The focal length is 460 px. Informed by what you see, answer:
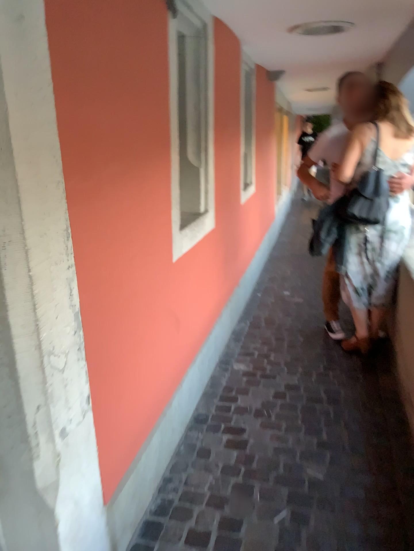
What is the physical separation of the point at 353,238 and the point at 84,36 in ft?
6.93

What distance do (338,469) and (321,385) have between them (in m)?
0.72

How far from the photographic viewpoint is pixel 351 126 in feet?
9.01

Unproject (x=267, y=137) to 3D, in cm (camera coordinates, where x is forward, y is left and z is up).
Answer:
(495, -66, 142)

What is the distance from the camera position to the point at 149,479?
1836 millimetres

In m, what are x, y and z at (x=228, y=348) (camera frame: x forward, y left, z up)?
(3.14, -0.15, -0.54)

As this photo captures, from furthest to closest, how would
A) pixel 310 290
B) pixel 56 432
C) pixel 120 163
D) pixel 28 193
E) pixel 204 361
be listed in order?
pixel 310 290 → pixel 204 361 → pixel 120 163 → pixel 56 432 → pixel 28 193

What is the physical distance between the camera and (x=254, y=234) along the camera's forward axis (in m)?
4.60

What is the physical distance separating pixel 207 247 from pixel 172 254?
686 millimetres

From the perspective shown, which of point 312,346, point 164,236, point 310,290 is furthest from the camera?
point 310,290

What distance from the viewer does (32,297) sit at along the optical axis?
1062 mm

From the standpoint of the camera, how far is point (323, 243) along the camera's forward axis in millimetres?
2812

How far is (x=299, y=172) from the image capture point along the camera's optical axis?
3.13m

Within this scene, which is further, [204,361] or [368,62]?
[368,62]

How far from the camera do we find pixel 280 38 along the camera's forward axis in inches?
126

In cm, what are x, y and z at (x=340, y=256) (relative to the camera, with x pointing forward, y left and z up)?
(300, -88, 9)

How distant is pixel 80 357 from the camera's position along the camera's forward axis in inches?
51.7

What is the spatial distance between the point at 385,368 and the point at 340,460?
3.22 ft

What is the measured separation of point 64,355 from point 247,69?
350 centimetres

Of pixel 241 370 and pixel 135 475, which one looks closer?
pixel 135 475

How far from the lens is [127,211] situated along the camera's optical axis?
155 centimetres

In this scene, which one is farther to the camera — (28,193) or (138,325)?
(138,325)

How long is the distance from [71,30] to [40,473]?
45.3 inches
